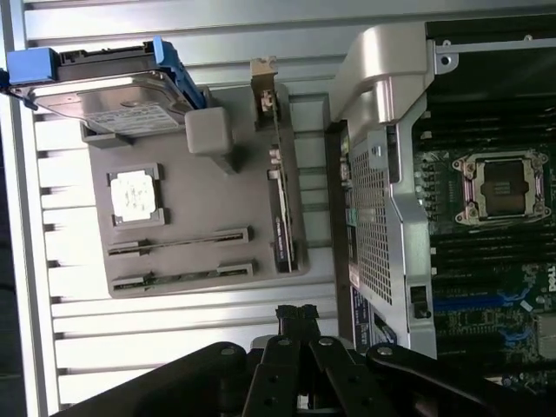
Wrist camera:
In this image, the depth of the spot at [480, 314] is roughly 360mm.
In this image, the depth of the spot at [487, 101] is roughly 351mm.
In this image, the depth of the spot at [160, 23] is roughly 369mm.
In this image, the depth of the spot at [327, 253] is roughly 373mm.
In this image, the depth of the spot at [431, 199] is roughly 356mm.
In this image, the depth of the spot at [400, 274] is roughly 211mm.
